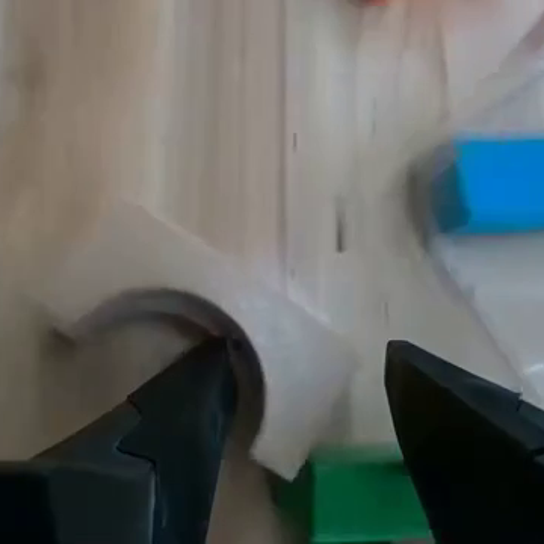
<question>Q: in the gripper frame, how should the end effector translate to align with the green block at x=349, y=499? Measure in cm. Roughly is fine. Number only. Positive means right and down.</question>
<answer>[+1, +2]</answer>
